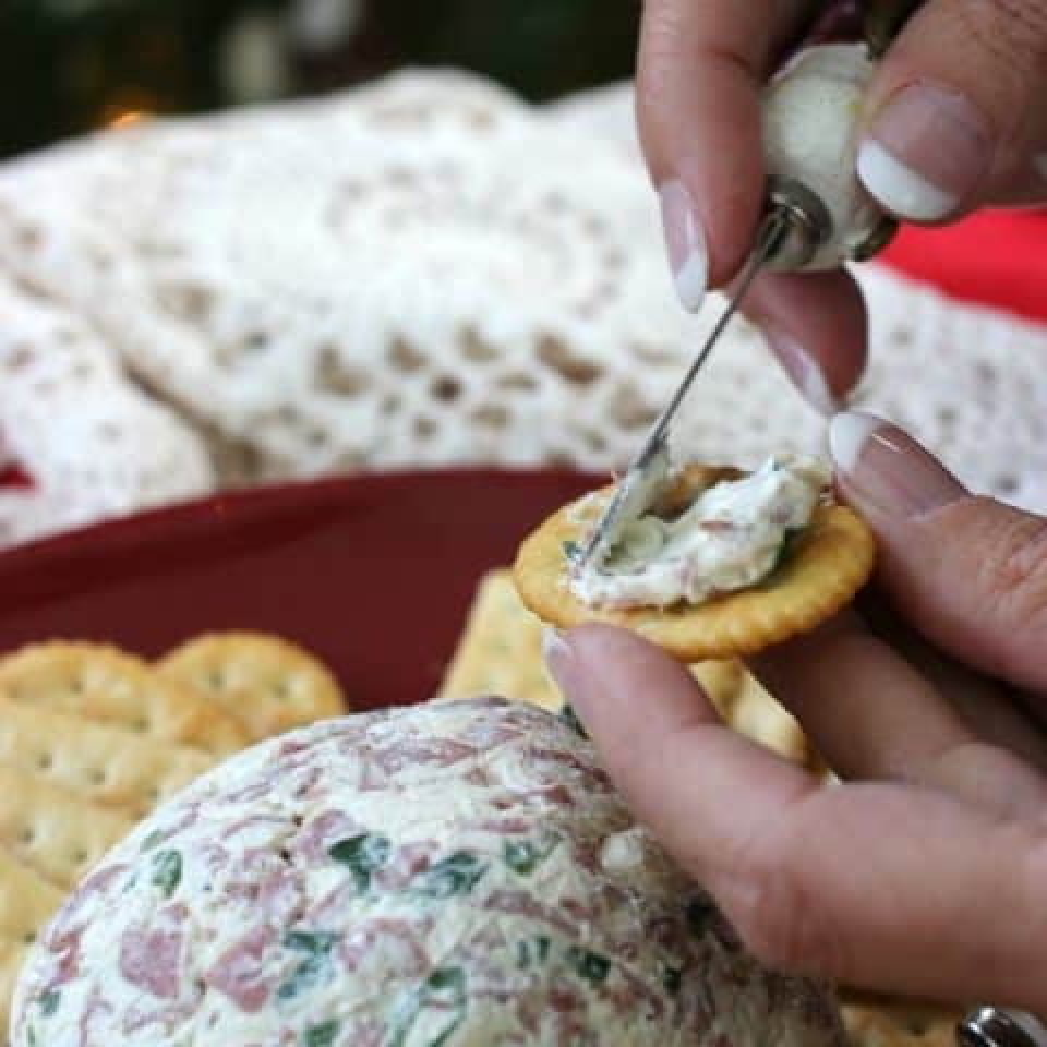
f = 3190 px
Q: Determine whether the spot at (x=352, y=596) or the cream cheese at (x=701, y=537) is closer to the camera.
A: cream cheese at (x=701, y=537)
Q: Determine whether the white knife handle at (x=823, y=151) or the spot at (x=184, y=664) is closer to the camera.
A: white knife handle at (x=823, y=151)
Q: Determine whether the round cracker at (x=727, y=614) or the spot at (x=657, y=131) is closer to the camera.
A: round cracker at (x=727, y=614)
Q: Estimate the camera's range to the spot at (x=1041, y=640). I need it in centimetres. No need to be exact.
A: 42
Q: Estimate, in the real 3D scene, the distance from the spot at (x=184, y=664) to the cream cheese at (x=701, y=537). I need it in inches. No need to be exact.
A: 7
